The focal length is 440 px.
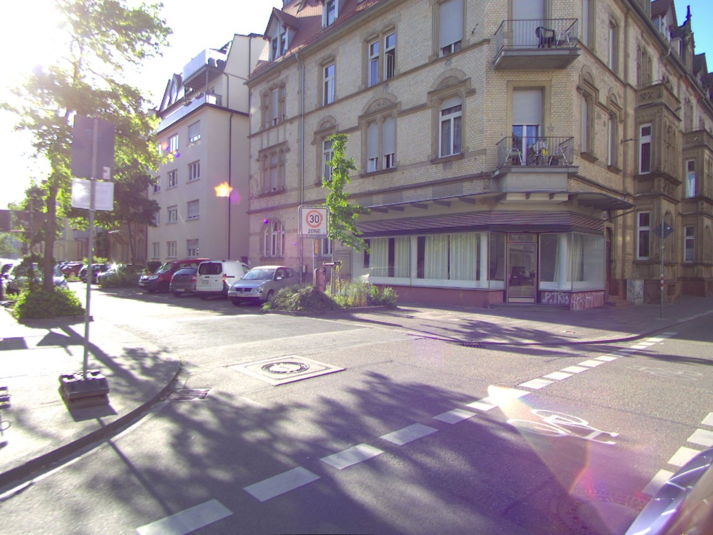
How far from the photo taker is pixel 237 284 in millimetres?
16396

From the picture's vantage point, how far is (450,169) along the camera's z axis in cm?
1679

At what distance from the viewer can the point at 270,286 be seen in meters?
16.6

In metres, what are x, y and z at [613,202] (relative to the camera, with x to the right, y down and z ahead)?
(9.40, -2.31, 16.96)

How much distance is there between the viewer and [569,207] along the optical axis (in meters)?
15.6

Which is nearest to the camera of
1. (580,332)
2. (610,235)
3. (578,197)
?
(580,332)

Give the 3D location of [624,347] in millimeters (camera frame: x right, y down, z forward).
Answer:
(5073, 1469, 8811)

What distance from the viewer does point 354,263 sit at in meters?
20.4

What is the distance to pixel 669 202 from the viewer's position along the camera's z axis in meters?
20.5

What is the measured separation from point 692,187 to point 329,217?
23.9 m

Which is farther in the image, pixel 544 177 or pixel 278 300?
pixel 544 177

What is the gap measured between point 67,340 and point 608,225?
18776 mm

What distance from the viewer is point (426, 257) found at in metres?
18.1

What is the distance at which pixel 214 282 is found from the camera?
1885 centimetres

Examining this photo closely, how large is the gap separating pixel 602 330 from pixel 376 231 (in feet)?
33.3

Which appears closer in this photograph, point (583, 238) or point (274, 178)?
point (583, 238)

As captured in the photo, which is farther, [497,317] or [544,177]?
[544,177]

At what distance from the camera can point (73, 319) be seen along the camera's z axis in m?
10.3

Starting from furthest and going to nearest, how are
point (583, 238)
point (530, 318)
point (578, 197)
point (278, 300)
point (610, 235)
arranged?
point (610, 235)
point (583, 238)
point (578, 197)
point (278, 300)
point (530, 318)

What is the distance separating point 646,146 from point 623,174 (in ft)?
15.0

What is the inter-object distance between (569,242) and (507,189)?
4.23m

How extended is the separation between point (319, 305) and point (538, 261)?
1133 cm

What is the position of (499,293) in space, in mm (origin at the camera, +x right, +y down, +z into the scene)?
(4972, 884, 15959)
